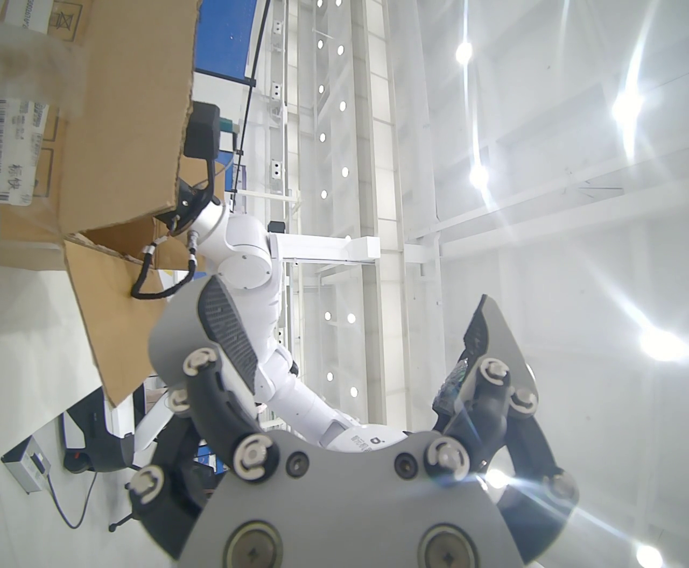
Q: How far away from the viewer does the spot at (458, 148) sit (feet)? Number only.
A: 12.3
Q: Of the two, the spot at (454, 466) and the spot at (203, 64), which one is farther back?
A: spot at (203, 64)
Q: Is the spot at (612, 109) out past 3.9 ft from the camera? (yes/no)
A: yes
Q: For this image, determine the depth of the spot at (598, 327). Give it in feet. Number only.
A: 8.1
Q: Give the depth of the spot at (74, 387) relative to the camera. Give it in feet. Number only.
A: 1.5
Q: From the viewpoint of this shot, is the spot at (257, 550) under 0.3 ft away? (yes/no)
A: yes
